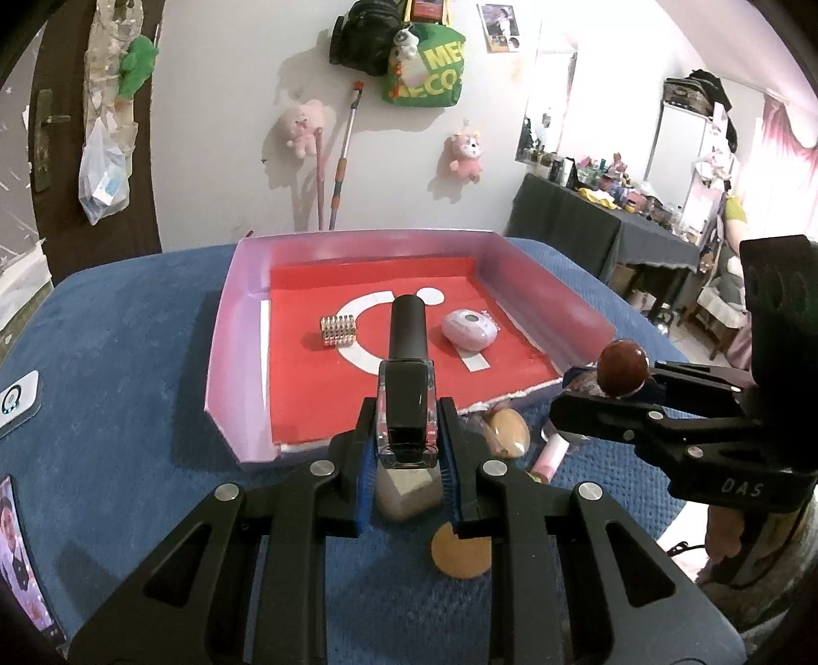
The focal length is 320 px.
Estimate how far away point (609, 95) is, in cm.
128.6
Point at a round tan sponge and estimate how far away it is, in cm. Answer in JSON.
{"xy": [460, 555], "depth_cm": 13.6}
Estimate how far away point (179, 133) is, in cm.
87.2
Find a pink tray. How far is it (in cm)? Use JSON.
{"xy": [225, 358], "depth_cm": 18.7}
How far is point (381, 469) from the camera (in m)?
0.175
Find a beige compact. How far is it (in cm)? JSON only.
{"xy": [409, 493], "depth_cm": 16.5}
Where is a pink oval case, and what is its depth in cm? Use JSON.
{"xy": [469, 330], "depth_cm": 28.7}
